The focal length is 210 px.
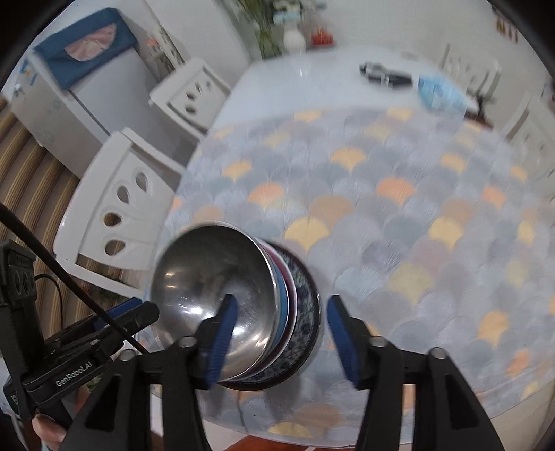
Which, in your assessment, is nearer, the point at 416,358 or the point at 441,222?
the point at 416,358

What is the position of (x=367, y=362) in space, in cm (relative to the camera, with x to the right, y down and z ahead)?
(3.3, 4.3, 6.7)

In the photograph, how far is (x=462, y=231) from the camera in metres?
0.21

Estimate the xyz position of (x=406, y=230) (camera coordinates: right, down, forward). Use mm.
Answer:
(160, -20, 234)

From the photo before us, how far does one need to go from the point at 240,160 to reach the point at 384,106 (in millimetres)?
337

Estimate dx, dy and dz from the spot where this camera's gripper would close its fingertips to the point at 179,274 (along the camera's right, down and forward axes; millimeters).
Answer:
(-85, -13, 37)

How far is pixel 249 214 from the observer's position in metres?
0.30

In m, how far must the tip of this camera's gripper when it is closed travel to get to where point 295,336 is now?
0.10

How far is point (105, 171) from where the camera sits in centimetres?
33.2

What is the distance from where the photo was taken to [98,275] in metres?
0.32

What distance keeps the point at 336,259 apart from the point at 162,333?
199 millimetres

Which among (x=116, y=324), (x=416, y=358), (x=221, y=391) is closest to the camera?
(x=416, y=358)

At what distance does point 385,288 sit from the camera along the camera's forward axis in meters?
0.21

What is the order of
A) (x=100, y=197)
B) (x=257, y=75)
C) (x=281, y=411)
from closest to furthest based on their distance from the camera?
1. (x=281, y=411)
2. (x=100, y=197)
3. (x=257, y=75)

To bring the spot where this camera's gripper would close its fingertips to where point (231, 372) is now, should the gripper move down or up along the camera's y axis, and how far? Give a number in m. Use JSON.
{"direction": "down", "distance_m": 0.051}

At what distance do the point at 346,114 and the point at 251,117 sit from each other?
230mm

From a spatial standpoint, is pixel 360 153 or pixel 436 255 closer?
pixel 436 255

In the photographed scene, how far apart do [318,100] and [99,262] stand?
61.1 centimetres

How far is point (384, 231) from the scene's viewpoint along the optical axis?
24.2cm

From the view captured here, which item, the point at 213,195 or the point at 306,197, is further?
the point at 213,195

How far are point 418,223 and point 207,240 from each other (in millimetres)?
247

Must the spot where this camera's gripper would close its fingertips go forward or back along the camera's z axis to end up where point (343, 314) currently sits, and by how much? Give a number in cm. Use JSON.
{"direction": "back", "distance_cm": 3.3}

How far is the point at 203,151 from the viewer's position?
412 mm

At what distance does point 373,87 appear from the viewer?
39.6cm

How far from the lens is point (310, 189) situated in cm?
29.6

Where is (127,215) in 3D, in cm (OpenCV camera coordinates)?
(-34.1, -7.0, 39.2)

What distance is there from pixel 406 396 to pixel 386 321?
93 mm
